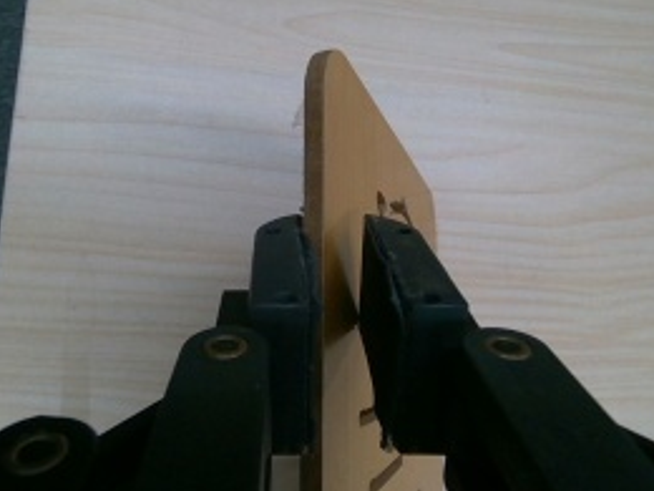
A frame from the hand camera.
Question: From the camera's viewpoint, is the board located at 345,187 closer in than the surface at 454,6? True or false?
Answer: true

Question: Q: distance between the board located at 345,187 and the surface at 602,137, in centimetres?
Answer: 20.1cm

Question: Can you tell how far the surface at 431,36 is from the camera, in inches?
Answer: 9.8in

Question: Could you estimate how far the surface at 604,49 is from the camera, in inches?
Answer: 10.7in

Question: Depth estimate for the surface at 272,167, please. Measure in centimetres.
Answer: 21.9cm

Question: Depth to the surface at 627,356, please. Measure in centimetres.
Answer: 24.7cm

